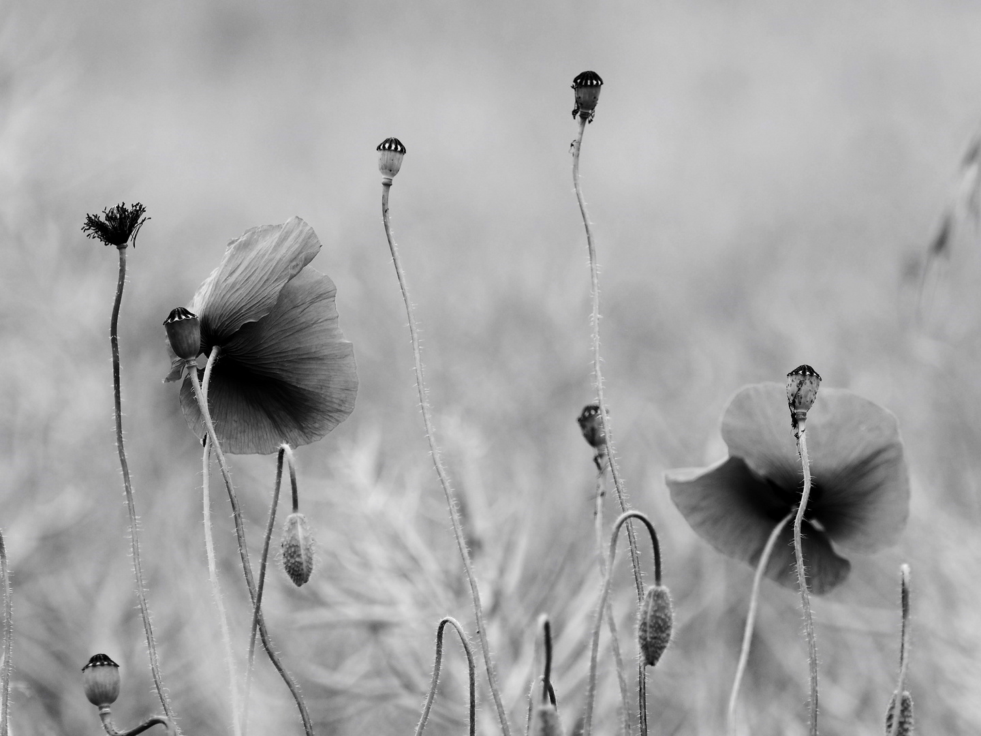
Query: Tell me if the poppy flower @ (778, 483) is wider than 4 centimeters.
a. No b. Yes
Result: b
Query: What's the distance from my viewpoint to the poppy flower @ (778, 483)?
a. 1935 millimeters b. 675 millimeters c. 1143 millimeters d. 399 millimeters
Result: d
